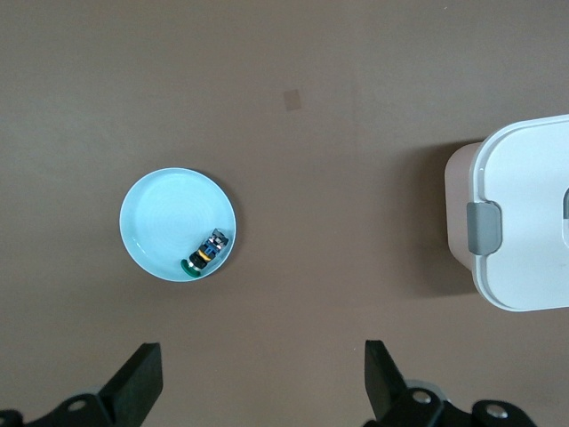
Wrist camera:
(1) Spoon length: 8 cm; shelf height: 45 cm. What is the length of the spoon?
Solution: 8 cm
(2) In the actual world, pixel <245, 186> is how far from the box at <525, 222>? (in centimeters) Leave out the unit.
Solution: 38.4
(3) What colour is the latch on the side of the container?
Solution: Grey
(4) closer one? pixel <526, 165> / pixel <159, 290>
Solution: pixel <526, 165>
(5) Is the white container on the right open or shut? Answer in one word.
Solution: Shut
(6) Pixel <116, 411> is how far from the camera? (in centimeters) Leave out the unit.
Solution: 11.1
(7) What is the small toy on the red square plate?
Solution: The plate under the small toy is round and light blue, not red and square.
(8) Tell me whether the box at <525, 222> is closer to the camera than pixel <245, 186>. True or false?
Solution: True.
